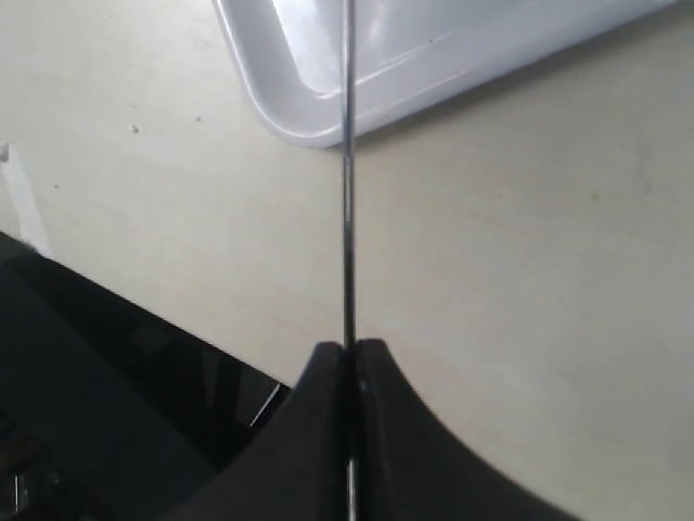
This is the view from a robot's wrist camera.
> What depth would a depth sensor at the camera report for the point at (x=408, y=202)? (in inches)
7.5 inches.
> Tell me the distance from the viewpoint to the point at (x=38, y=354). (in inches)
12.9 inches.
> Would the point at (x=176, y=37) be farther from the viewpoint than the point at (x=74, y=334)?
No.
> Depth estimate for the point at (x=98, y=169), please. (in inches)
10.6 inches.
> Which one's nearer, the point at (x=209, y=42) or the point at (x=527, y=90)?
The point at (x=527, y=90).
